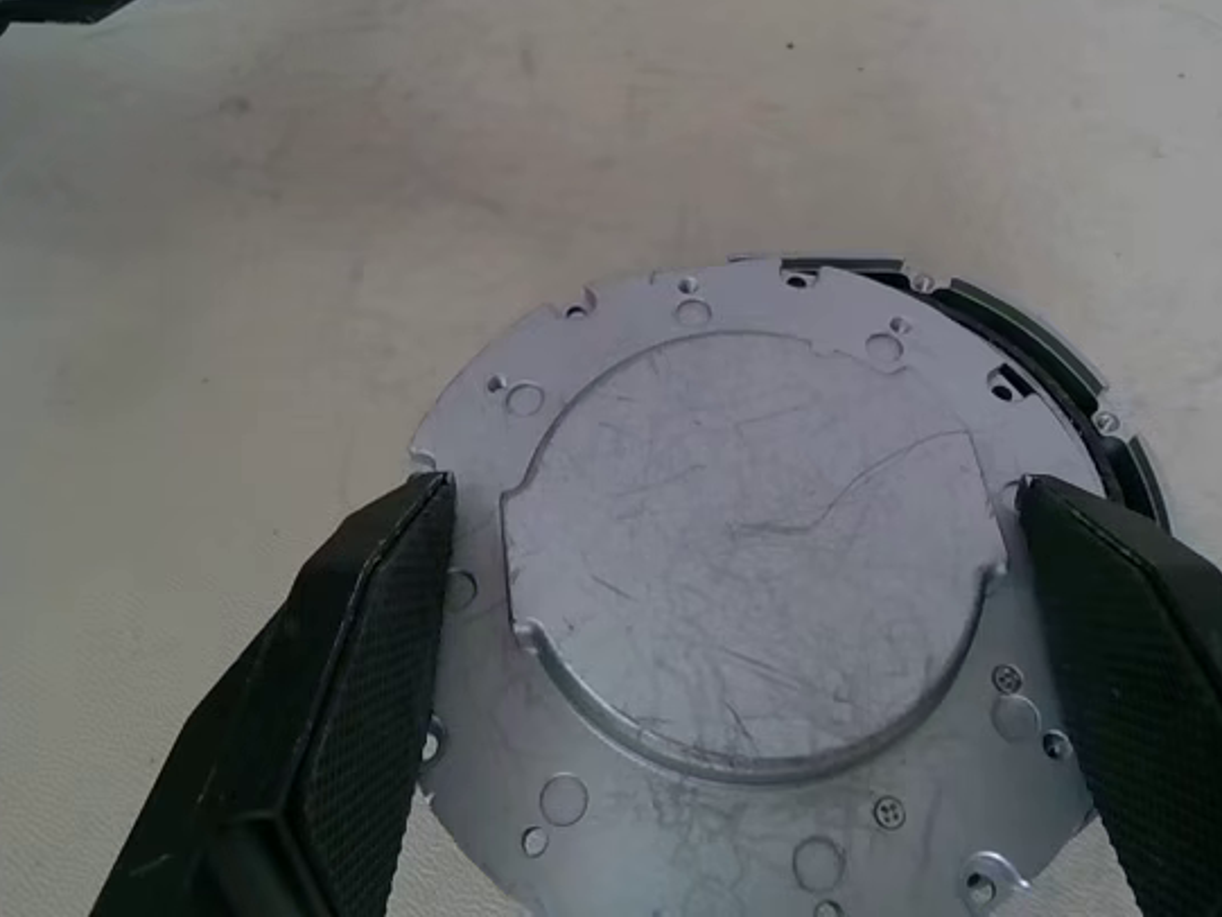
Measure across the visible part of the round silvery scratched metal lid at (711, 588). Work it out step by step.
True size: about 6.4 cm
Edge pixels: (450, 588), (1031, 588)
Size in pixels = 1031 - 450 = 581 px
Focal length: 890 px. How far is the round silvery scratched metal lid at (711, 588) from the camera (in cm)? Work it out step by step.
Depth = focal length * true size / size in pixels = 890 * 6.4 / 581 = 9.8 cm
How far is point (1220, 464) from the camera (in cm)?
14.5
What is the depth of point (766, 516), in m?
0.099
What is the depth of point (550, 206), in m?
0.195
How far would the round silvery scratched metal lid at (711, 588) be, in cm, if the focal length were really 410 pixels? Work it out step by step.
Depth = focal length * true size / size in pixels = 410 * 6.4 / 581 = 4.5 cm
